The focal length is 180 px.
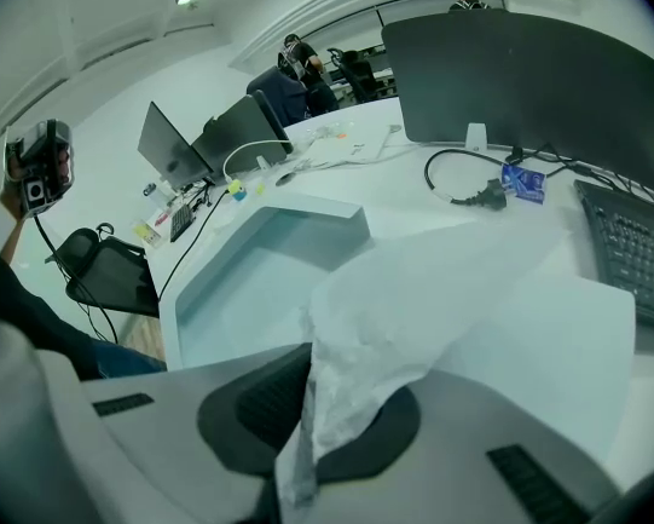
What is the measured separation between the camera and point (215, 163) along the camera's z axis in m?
0.75

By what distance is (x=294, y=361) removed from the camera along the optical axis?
9.3 centimetres

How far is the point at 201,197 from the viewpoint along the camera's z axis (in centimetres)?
74.8

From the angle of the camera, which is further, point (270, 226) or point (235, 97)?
point (235, 97)

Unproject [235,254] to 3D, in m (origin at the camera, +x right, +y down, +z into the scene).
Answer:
(-0.189, -0.014, 0.348)

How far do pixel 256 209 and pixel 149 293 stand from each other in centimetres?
79.9

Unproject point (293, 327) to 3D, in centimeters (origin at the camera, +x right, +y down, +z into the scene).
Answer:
(-4.1, 8.1, 21.6)

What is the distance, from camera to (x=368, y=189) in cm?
32.2

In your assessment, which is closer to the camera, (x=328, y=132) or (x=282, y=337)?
(x=282, y=337)

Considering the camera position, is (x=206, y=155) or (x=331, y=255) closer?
(x=331, y=255)

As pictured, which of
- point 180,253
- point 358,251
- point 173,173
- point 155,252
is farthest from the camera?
point 173,173

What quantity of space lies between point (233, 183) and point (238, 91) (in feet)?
12.75

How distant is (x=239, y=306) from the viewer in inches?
10.45

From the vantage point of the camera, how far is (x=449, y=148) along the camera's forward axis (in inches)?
11.97

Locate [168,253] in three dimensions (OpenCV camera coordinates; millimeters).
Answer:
(-612, -26, 564)

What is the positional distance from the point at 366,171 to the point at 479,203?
0.23 m

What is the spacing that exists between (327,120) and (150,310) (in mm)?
1206

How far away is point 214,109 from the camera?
2224 millimetres

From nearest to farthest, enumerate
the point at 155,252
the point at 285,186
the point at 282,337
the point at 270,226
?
1. the point at 282,337
2. the point at 270,226
3. the point at 285,186
4. the point at 155,252

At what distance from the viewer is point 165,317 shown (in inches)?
9.07

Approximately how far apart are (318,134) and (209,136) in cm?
46.9

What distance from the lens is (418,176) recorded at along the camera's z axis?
292mm

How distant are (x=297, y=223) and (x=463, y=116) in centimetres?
38.1
